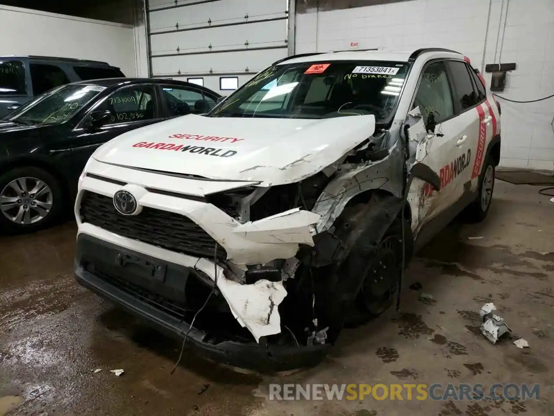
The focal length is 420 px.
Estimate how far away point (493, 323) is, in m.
2.449
